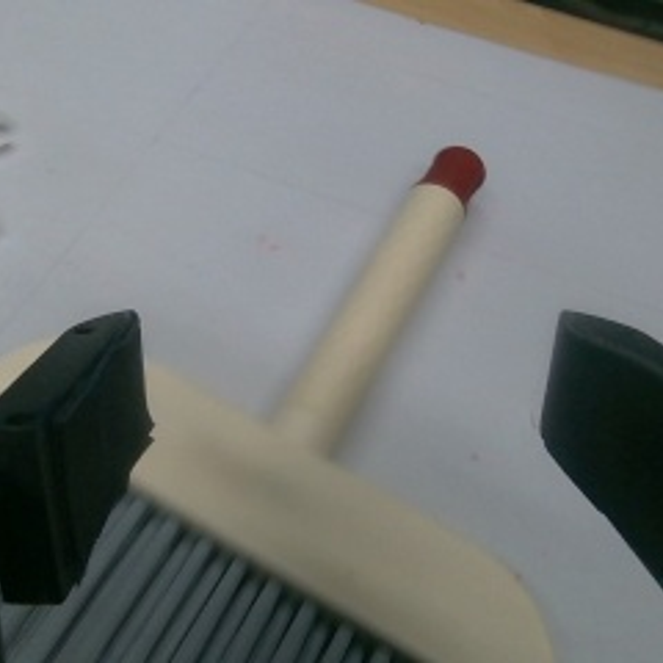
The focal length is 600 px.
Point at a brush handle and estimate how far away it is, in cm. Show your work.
Position in the image: (330, 390)
Endpoints: (357, 283), (409, 314)
Size in the image = √((409 − 357)² + (314 − 283)²) = 61 px
Real size ≈ 2.1 cm
Distance = focal length × real size ÷ size in the image = 600 × 2.1 ÷ 61 = 20.7 cm
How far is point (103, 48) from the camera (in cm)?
27.9
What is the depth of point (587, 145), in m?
0.277
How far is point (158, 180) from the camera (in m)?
0.236
